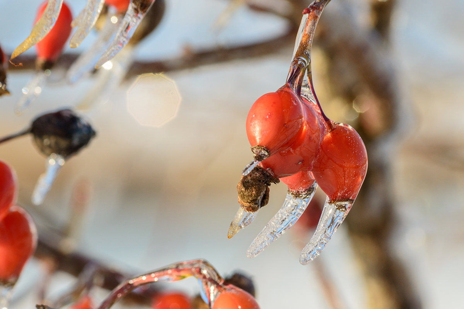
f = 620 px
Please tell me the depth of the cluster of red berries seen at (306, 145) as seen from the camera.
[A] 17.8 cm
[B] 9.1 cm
[B]
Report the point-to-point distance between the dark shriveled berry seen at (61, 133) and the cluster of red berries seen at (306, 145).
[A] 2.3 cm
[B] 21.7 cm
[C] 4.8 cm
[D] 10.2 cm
[C]
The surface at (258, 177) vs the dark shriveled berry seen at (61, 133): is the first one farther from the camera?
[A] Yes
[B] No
[B]
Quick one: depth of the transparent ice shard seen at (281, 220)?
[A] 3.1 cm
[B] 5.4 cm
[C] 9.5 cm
[C]
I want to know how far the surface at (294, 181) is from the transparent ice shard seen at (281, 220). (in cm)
0.6 cm
